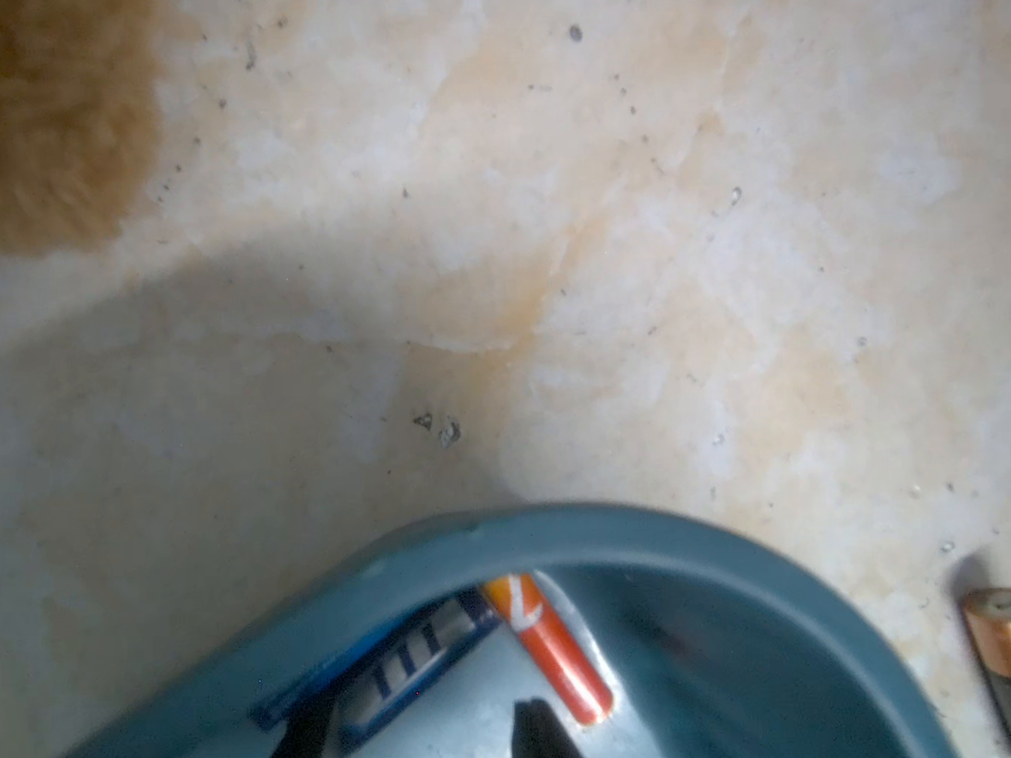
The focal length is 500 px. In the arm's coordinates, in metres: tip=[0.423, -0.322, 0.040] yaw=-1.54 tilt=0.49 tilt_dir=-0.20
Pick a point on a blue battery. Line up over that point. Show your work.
Blue battery: at (424, 659)
Where the gripper would land: (434, 691)
Error right in the image: about -0.002 m
Error up in the image: about 0.008 m
Image right, in the arm's axes = (cos(yaw), sin(yaw)) = (cos(-1.54), sin(-1.54)) = (0.031, -1.000)
Image up, in the arm's axes = (-sin(yaw), cos(yaw)) = (1.000, 0.031)
Move = error right * image right + error up * image up = -0.002 * (0.031, -1.000) + 0.008 * (1.000, 0.031) = (0.008, 0.002) m
New position = tip + move = (0.423, -0.322) + (0.008, 0.002) = (0.431, -0.320) m
Length of the move = sqrt(0.008^2 + 0.002^2) = 0.008 m
Lined up before the move (within 0.02 m)? 0.008 < 0.02, so yes
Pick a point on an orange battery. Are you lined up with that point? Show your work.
Orange battery: at (551, 653)
Where the gripper would land: (434, 691)
Error right in the image: about 0.026 m
Error up in the image: about 0.007 m
Image right, in the arm's axes = (cos(yaw), sin(yaw)) = (cos(-1.54), sin(-1.54)) = (0.031, -1.000)
Image up, in the arm's axes = (-sin(yaw), cos(yaw)) = (1.000, 0.031)
Move = error right * image right + error up * image up = 0.026 * (0.031, -1.000) + 0.007 * (1.000, 0.031) = (0.008, -0.026) m
New position = tip + move = (0.423, -0.322) + (0.008, -0.026) = (0.431, -0.348) m
Length of the move = sqrt(0.008^2 + (-0.026)^2) = 0.027 m
Lined up (within 0.02 m)? 0.027 >= 0.02, so no
